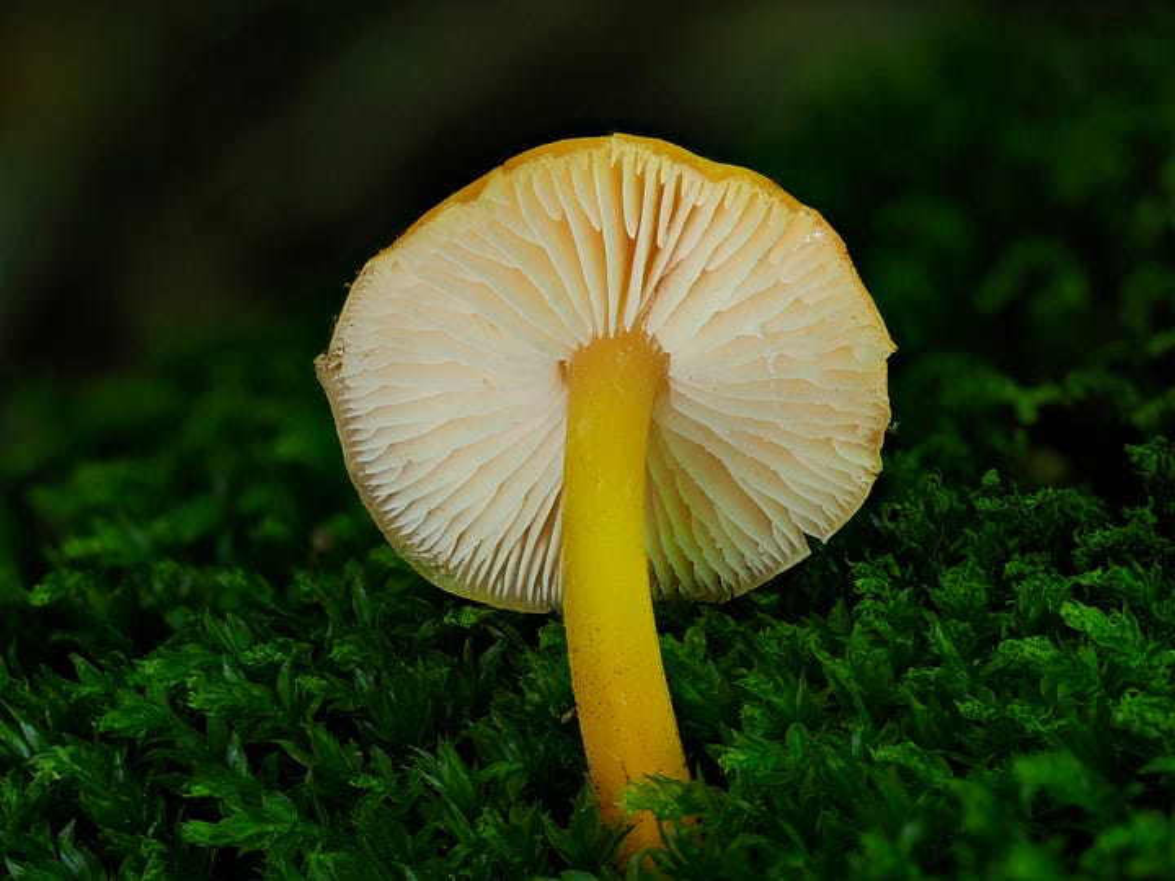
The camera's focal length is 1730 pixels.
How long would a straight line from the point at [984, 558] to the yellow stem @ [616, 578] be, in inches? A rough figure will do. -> 1
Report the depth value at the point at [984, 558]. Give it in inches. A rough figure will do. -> 5
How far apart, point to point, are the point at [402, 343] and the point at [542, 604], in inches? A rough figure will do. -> 1
